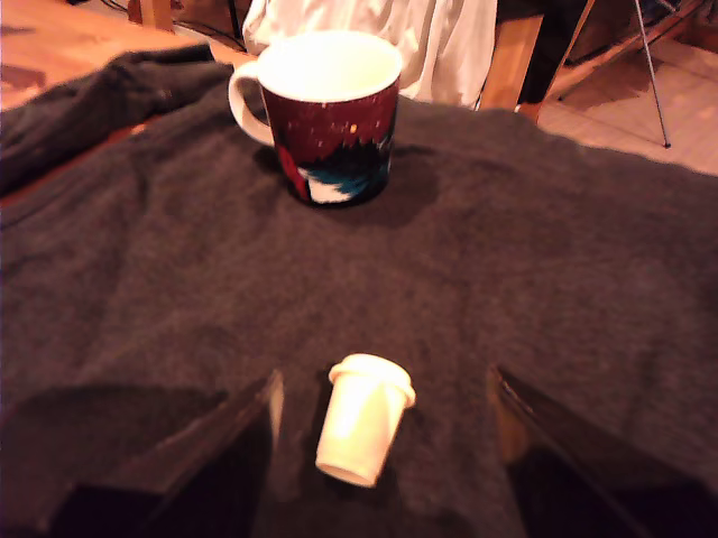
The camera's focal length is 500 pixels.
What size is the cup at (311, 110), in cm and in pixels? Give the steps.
Actual size ≈ 10.3 cm
Edge pixels: (304, 199), (319, 32)
Apparent size = √((319 - 304)² + (199 - 32)²) = 168 px
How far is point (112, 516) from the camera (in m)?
0.06
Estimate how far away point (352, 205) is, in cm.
31.7
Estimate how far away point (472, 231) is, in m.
0.30
